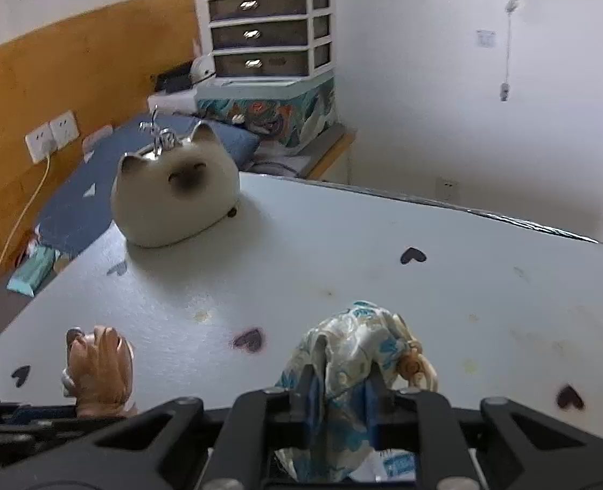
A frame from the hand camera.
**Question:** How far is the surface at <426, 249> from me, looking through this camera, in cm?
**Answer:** 43.4cm

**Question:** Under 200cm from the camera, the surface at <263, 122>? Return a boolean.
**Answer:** True

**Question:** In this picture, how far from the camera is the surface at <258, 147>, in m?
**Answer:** 1.125m

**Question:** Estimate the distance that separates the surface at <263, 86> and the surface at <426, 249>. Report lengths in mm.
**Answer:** 801mm

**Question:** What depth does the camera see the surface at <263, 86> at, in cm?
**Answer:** 105.2cm

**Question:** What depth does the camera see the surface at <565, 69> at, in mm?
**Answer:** 882mm

